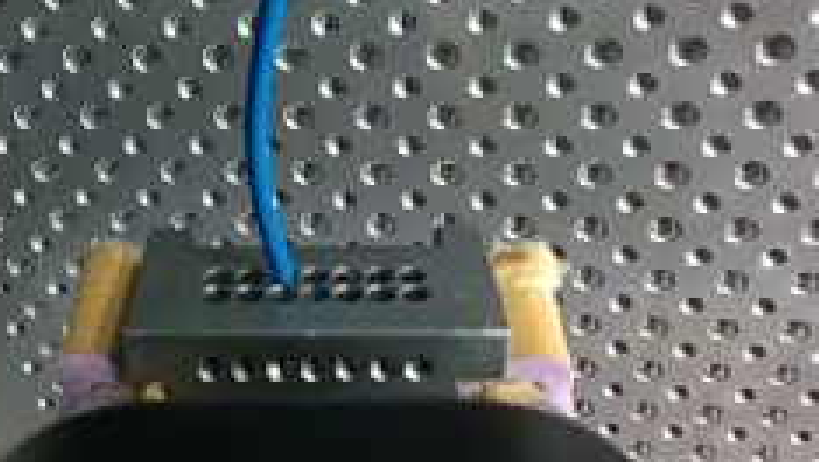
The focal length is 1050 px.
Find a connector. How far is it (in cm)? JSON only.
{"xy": [313, 341], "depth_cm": 11.0}
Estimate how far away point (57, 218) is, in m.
0.33
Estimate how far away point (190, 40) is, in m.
0.28
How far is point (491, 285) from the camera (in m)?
0.12
